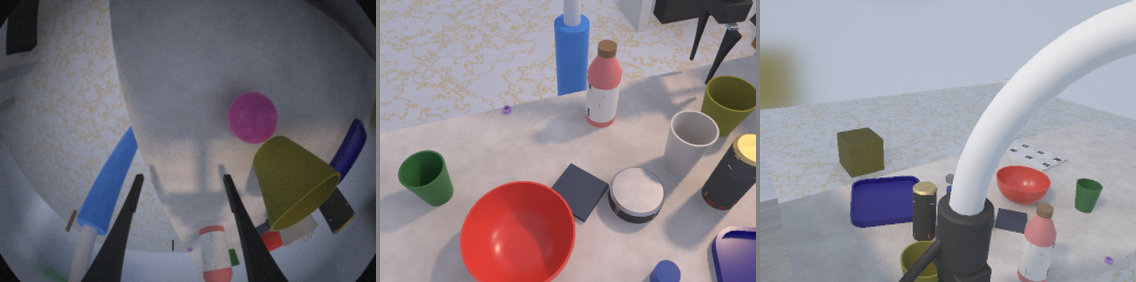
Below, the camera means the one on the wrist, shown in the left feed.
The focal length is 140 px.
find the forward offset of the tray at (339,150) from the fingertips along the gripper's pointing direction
1.3 in along the approach axis.

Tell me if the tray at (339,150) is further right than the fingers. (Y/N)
Y.

